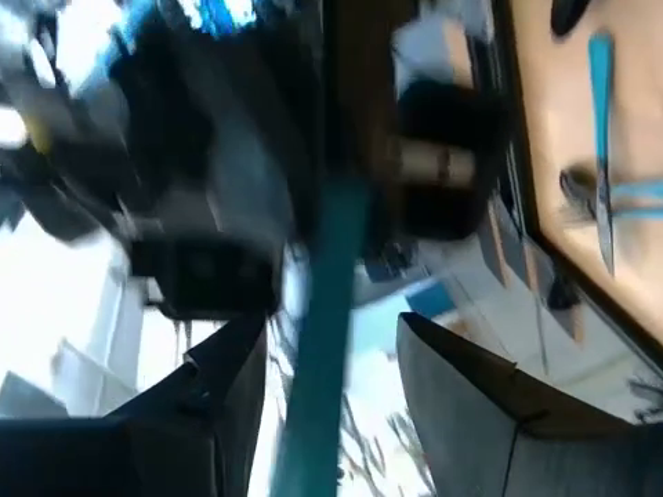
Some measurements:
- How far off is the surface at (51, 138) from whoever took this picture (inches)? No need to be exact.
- 5 in
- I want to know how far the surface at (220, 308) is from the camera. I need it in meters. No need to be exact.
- 0.18 m
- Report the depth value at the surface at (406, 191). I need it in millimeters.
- 177 mm
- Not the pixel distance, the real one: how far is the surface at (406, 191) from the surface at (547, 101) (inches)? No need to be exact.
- 14 in
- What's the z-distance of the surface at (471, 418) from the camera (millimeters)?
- 72 mm
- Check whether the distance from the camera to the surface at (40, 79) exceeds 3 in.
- yep
